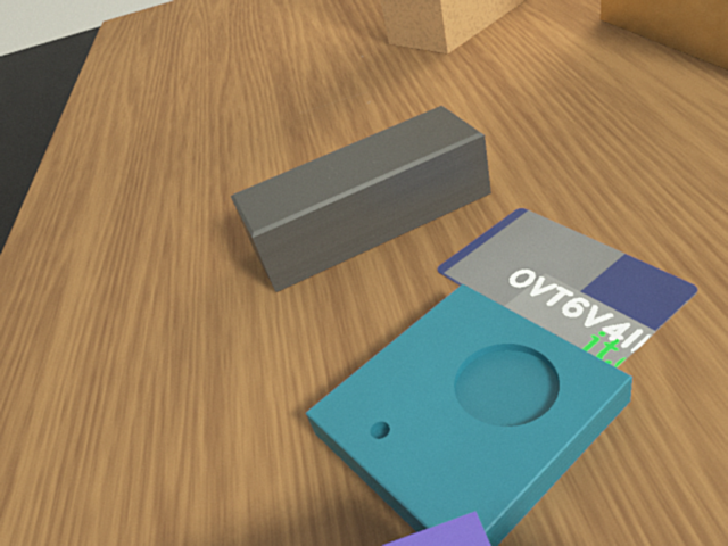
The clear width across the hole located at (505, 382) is 3.3 cm.
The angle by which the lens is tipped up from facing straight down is 50 deg.
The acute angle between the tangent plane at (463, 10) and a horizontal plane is 90 deg.
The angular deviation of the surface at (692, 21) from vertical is 0 deg.
